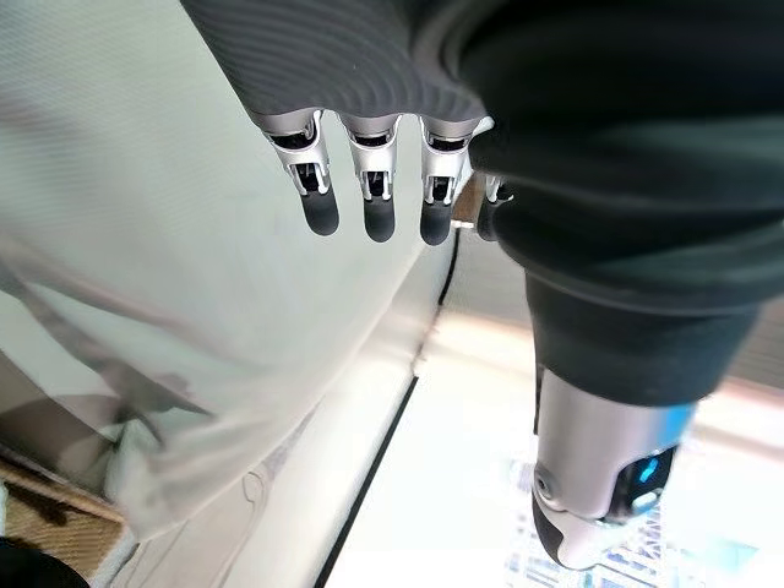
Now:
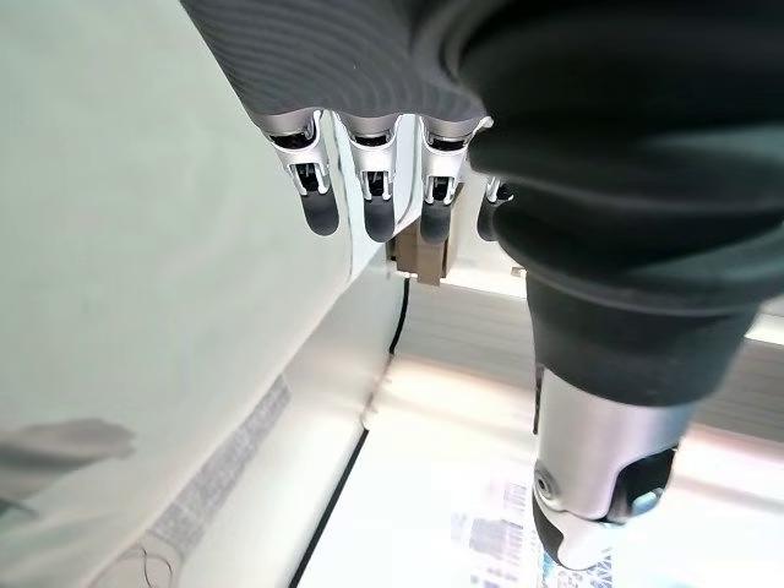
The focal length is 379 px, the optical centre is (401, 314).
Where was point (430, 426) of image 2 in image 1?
[479, 376]
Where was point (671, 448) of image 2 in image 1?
on the gripper
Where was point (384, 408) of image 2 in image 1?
[432, 357]
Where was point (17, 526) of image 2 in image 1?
[188, 436]
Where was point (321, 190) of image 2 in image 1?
on the gripper
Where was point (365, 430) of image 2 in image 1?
[415, 377]
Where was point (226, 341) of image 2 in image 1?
[359, 273]
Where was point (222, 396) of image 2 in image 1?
[351, 327]
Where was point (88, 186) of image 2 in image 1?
hidden
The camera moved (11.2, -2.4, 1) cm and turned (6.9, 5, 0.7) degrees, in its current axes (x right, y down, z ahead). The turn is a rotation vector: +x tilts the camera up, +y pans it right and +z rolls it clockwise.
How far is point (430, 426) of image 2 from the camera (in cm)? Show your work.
Same point in image 1: (479, 376)
Lens distortion: small
With the camera's turn undone = (479, 376) rotated by (-6.9, -5, -0.7) degrees = (448, 422)
Parallax in x = 448 - 430 = 18 px
Pixels from centre = 448 - 401 = 47 px
Depth = (focal length * move right - pixels from centre * move ahead) / parallax = (379 * 11.2 - 47 * 1) / 18 = (4244.8 - 47) / 18 = 4197.8 / 18 = 233.2 cm
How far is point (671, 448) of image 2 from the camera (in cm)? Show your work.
Same point in image 1: it moves with the camera, so can't triangulate
Depth by eye ≈ 6.7 cm
